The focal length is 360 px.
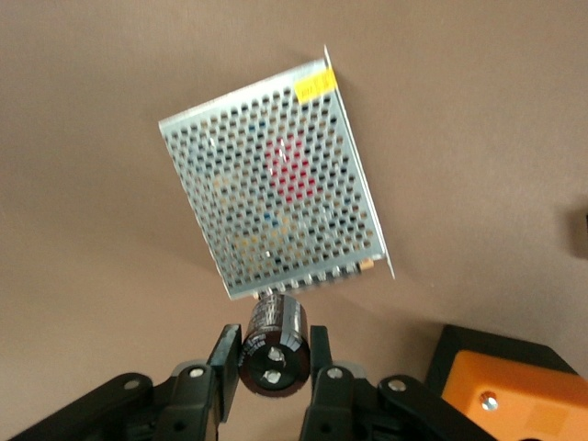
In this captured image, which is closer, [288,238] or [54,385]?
[288,238]

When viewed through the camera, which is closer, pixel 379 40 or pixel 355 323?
pixel 379 40

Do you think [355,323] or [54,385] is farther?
[54,385]

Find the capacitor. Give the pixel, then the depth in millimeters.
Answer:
(273, 343), 143 millimeters

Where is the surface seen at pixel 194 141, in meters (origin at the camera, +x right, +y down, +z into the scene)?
(-0.055, -0.045, 0.190)

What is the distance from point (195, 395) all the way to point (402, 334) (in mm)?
180

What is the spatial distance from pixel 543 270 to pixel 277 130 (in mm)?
191

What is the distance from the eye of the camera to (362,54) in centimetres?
20.7

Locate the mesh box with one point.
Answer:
(277,184)

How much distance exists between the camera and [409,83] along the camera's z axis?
20.8cm

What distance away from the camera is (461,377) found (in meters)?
0.20

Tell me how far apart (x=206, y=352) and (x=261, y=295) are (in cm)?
9.2

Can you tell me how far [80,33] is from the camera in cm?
22.1

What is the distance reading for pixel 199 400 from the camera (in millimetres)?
99

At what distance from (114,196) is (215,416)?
187 millimetres

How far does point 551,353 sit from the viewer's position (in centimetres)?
23.2

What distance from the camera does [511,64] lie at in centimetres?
20.1

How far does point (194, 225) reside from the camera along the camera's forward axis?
0.804 feet

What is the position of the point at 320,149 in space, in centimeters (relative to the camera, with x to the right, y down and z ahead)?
(1.2, -3.9, 18.6)
